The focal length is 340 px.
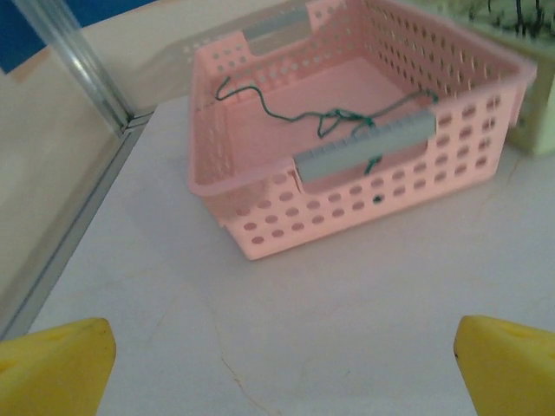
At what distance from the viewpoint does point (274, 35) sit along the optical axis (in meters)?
0.406

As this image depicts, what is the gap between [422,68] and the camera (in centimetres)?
30.5

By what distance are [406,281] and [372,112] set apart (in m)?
0.194

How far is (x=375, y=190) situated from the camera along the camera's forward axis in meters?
0.223

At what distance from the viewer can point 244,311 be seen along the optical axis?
230mm

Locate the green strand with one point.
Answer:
[292, 118]

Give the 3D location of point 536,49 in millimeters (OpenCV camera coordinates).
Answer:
(152, -93, 199)

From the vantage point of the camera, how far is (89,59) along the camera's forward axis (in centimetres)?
53.2

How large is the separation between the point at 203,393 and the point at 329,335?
82 millimetres

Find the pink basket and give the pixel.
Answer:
(347,208)

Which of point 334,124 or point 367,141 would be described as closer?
point 367,141

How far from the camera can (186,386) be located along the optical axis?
20.5 cm

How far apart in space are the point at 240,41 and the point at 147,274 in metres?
0.289

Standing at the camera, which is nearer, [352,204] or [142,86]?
[352,204]

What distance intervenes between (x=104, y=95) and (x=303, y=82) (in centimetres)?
34.4

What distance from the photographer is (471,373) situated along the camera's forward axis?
88 mm

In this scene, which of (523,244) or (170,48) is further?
(170,48)

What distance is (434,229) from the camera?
23.0 centimetres

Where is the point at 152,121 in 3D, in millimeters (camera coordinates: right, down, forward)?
(-188, -128, 508)
